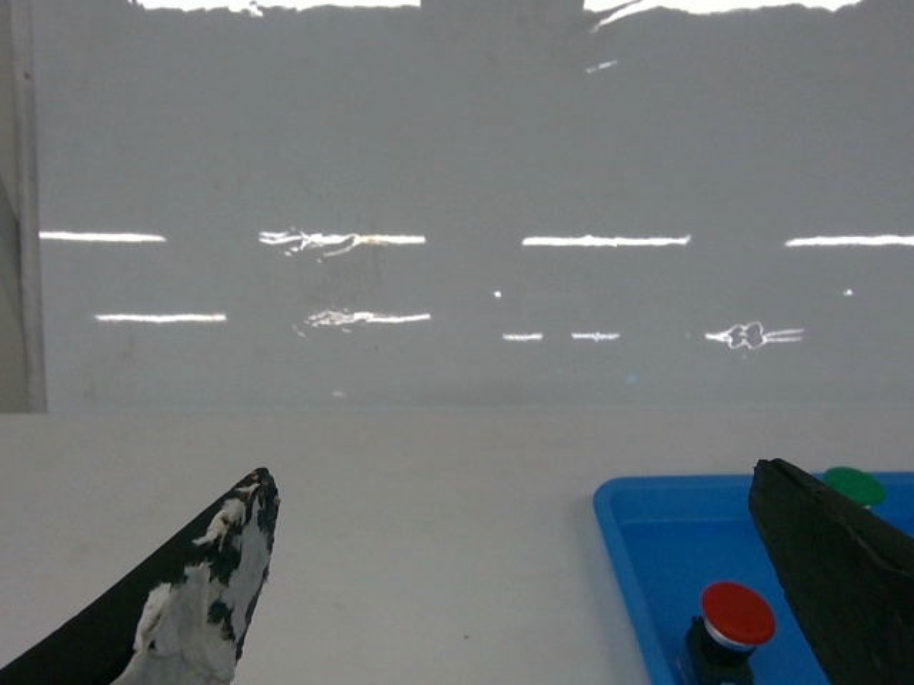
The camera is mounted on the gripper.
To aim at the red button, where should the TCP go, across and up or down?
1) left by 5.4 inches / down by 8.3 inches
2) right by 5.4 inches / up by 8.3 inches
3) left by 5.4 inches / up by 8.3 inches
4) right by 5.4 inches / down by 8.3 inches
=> 4
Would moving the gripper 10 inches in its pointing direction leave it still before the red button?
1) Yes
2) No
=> 2
